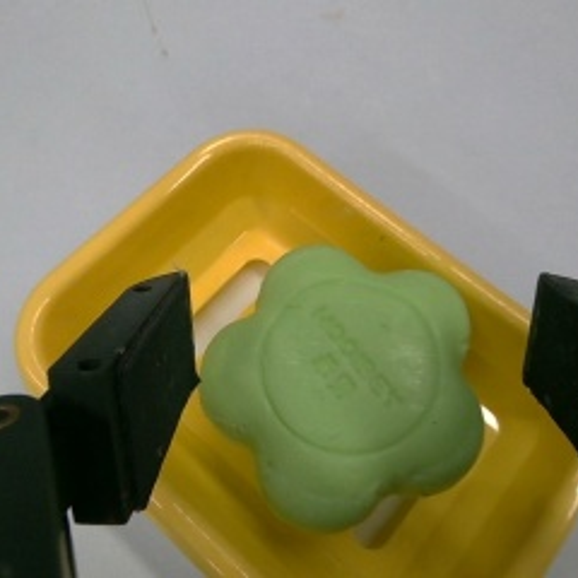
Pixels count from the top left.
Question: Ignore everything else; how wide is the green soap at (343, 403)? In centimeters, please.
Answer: 5.9 cm

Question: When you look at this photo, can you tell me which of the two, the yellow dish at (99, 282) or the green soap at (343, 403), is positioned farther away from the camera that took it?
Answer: The yellow dish

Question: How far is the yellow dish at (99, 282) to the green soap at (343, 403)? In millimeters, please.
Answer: 72 mm

